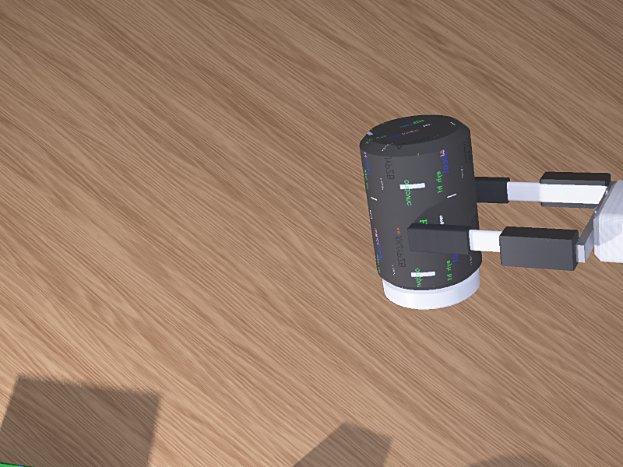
What's the z-distance of the jar at pixel (420, 191) from the camera? Answer: Approximately 626 millimetres
Is the point at (452, 135) nearer to the camera than the point at (312, 50), or the other way round? Answer: The point at (452, 135)
Determine whether the point at (363, 324) or the point at (616, 247) is closer to the camera. Answer: The point at (616, 247)
From this vantage point, how far off is the point at (430, 225)? Answer: Approximately 626 millimetres
Compute the depth of the point at (395, 144) in camera coordinates. Answer: Approximately 625 millimetres
I want to know how far the point at (454, 236) is from the camera. Answer: Approximately 613 millimetres
Say how far the point at (616, 247) is from the jar at pixel (420, 191). Answer: Approximately 128 millimetres
